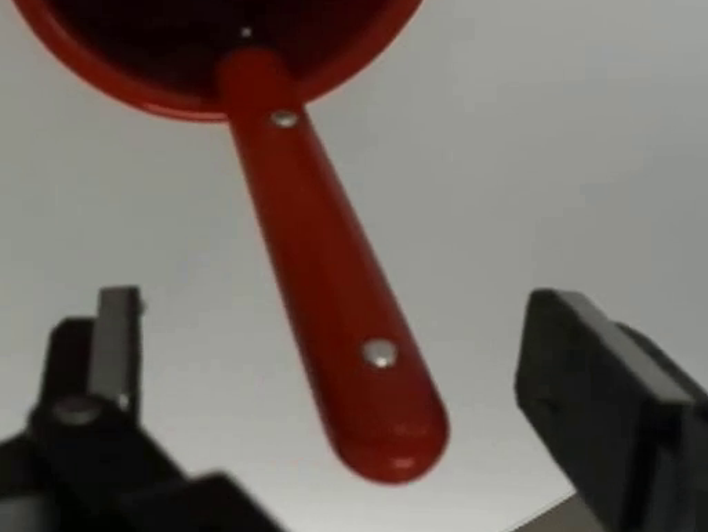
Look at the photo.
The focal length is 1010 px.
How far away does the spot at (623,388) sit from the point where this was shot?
Depth: 14.8 centimetres.
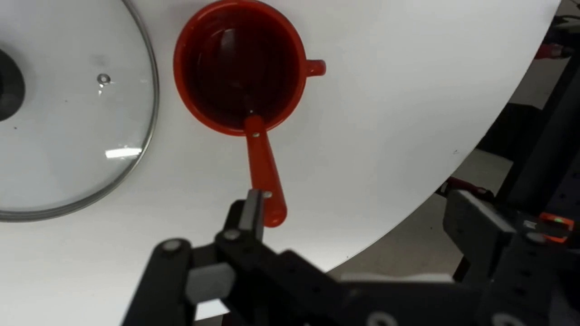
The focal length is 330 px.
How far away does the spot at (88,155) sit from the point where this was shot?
Depth: 30.1 centimetres.
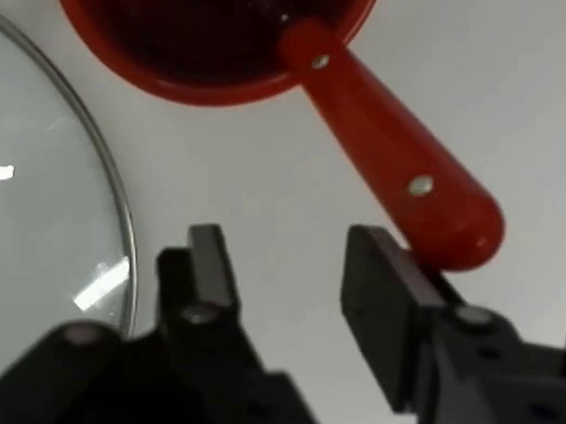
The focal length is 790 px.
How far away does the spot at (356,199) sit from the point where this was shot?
Depth: 31.3 centimetres.
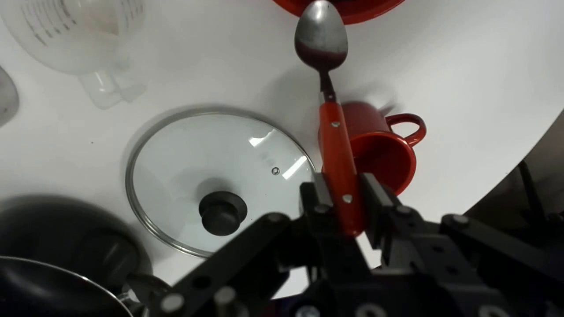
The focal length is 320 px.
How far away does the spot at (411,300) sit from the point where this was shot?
Depth: 8.6 centimetres.
